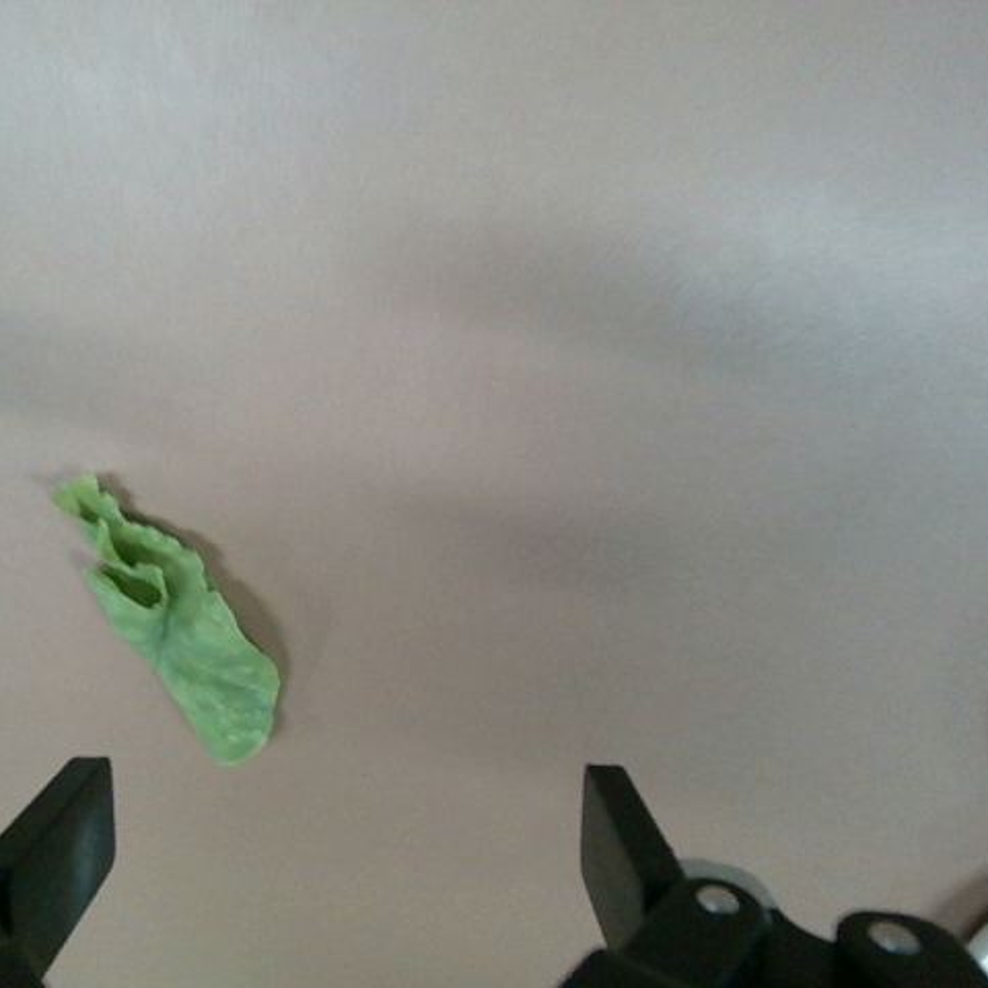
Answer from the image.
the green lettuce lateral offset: Left by 101 mm.
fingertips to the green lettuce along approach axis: 197 mm.
